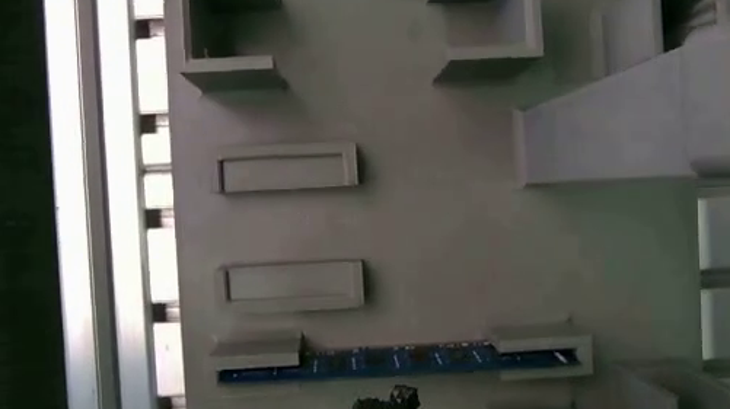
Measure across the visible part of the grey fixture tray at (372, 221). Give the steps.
Real size ≈ 21.6 cm
Opposite edges: (175, 223), (695, 203)
Size in pixels = √((695 - 175)² + (223 - 203)²) = 520 px
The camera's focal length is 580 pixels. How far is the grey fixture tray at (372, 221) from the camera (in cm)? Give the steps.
Distance from the camera = focal length · real size / size in pixels = 580 · 21.6 / 520 = 24.1 cm
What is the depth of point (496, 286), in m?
0.238
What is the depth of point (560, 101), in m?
0.195
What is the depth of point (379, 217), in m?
0.236
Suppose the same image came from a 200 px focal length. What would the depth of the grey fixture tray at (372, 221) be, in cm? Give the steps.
Distance from the camera = focal length · real size / size in pixels = 200 · 21.6 / 520 = 8.3 cm
